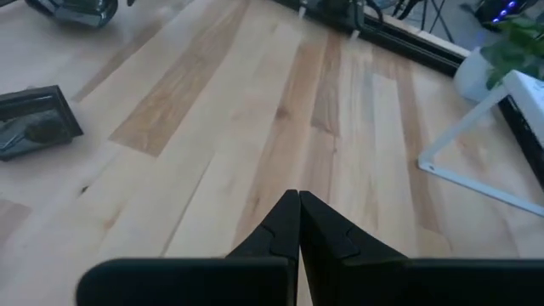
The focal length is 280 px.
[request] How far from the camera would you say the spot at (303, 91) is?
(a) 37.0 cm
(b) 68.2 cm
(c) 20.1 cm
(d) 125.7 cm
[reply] a
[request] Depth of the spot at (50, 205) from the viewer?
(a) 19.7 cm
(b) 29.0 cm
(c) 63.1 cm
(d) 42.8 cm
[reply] a
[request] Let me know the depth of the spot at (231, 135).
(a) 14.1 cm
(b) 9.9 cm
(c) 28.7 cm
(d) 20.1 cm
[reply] c
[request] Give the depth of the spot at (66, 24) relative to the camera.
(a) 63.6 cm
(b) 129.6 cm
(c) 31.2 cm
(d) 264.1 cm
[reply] c
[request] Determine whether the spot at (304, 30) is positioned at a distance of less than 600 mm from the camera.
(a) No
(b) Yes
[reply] b
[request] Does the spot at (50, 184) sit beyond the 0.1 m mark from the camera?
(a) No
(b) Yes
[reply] b
